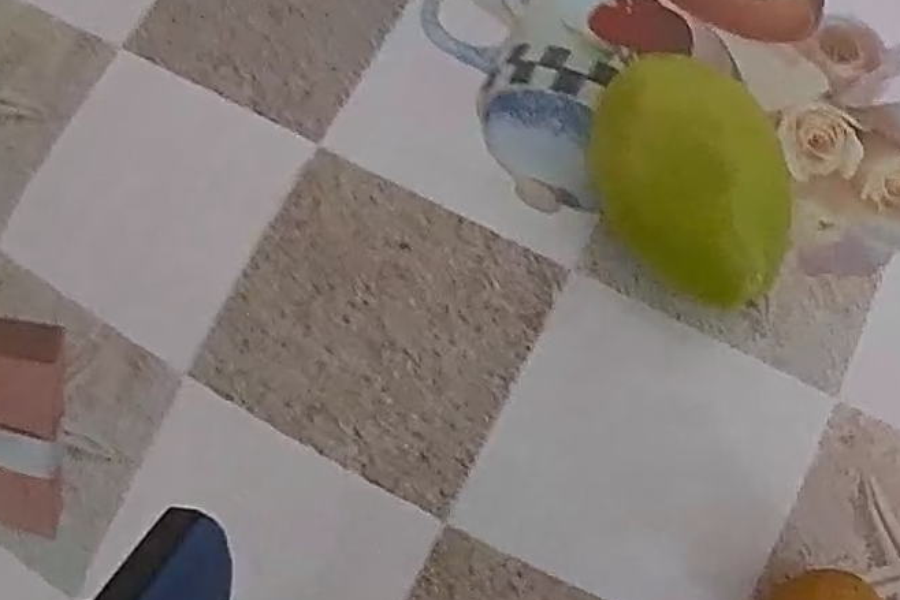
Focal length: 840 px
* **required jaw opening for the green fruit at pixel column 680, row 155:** 1.9 in
